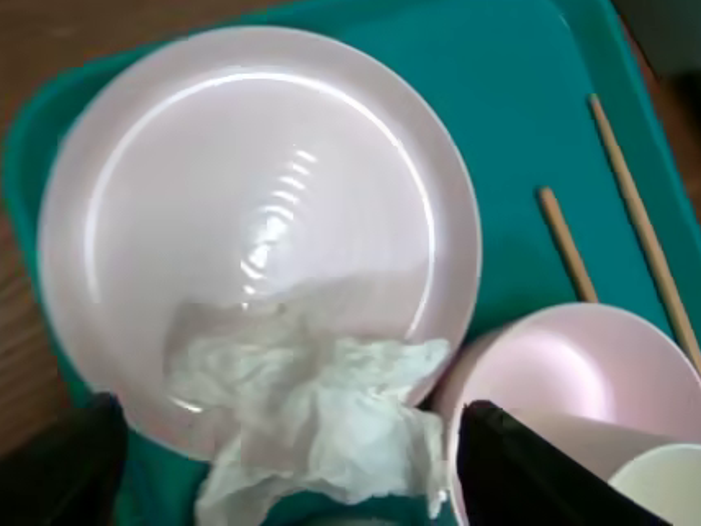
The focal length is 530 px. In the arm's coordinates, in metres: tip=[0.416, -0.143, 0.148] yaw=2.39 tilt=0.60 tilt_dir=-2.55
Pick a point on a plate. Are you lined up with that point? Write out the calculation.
Plate: pixel (259, 217)
Where the gripper would land, going straight down: (241, 347)
Gap right in the image ≈ 0.007 m
Gap up in the image ≈ 0.058 m
Image right, in the arm's axes = (cos(yaw), sin(yaw)) = (cos(2.39), sin(2.39)) = (-0.731, 0.683)
Image up, in the arm's axes = (-sin(yaw), cos(yaw)) = (-0.683, -0.731)
Move = gap right × image right + gap up × image up = 0.007 × (-0.731, 0.683) + 0.058 × (-0.683, -0.731) = (-0.045, -0.038) m
Target = tip + move = (0.416, -0.143) + (-0.045, -0.038) = (0.371, -0.181) m
Distance to move = √((-0.045)² + (-0.038)²) = 0.059 m
Lined up (within 0.02 m)? 0.059 ≥ 0.02, so no
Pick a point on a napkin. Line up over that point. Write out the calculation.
Napkin: pixel (310, 403)
Where the gripper would land, going straight down: (241, 347)
Gap right in the image ≈ 0.030 m
Gap up in the image ≈ -0.024 m
Image right, in the arm's axes = (cos(yaw), sin(yaw)) = (cos(2.39), sin(2.39)) = (-0.731, 0.683)
Image up, in the arm's axes = (-sin(yaw), cos(yaw)) = (-0.683, -0.731)
Move = gap right × image right + gap up × image up = 0.030 × (-0.731, 0.683) + (-0.024) × (-0.683, -0.731) = (-0.006, 0.038) m
Target = tip + move = (0.416, -0.143) + (-0.006, 0.038) = (0.410, -0.105) m
Distance to move = √((-0.006)² + 0.038²) = 0.038 m
Lined up already (within 0.02 m)? 0.038 ≥ 0.02, so no
